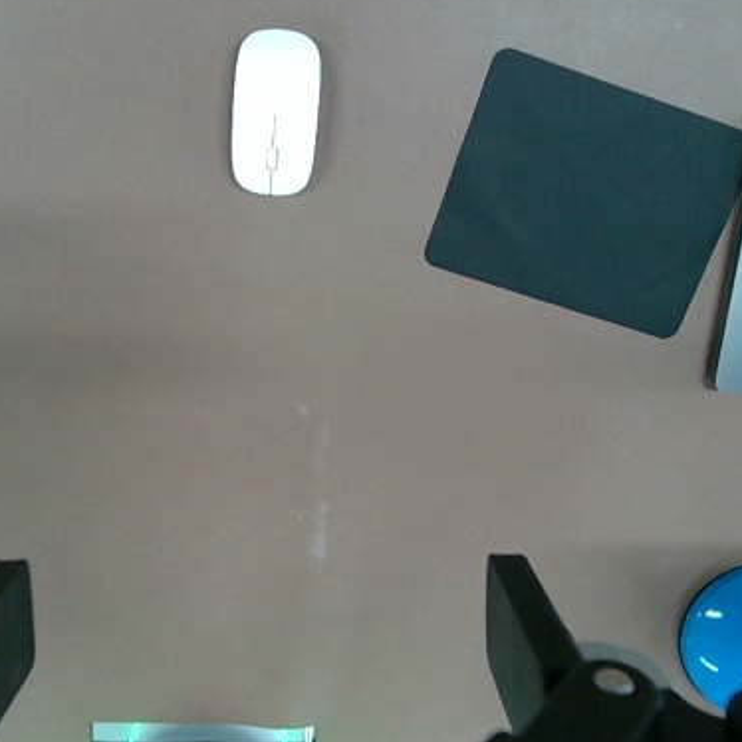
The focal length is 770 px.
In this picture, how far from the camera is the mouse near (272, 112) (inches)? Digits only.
20.6
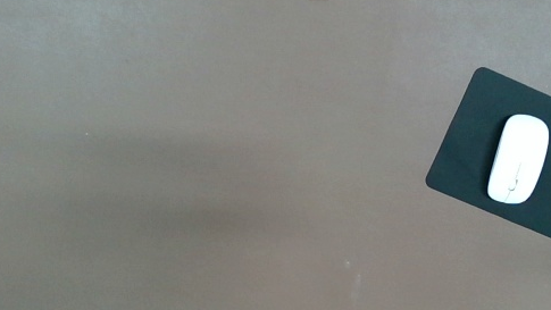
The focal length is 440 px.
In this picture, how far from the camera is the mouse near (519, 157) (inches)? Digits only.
20.9
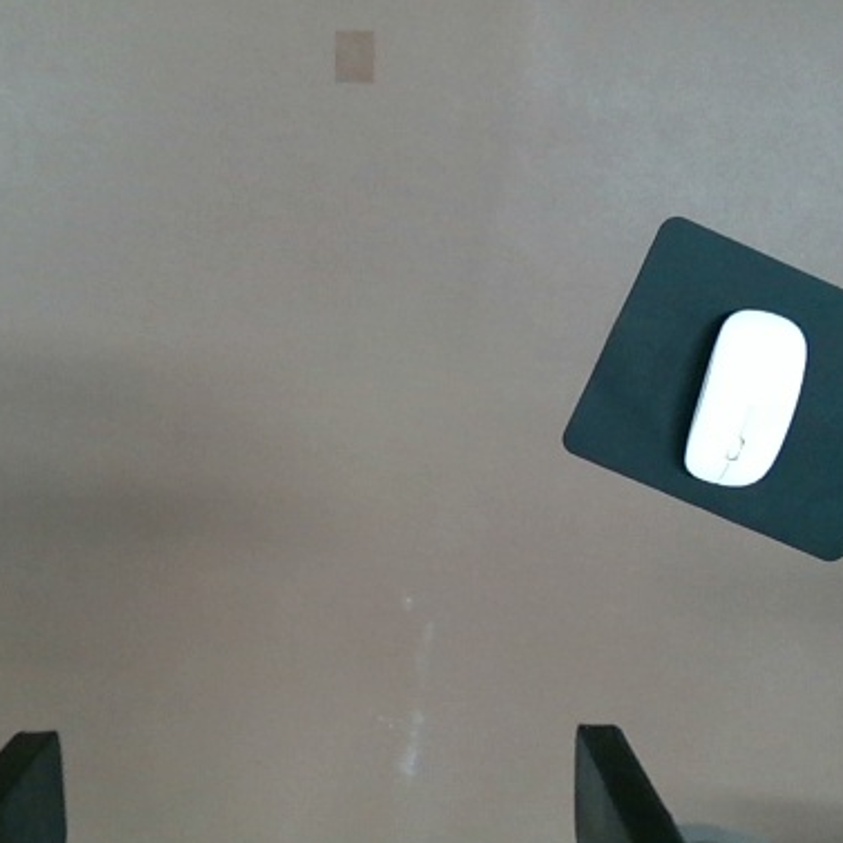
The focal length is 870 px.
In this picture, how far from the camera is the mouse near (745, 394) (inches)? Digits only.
20.9
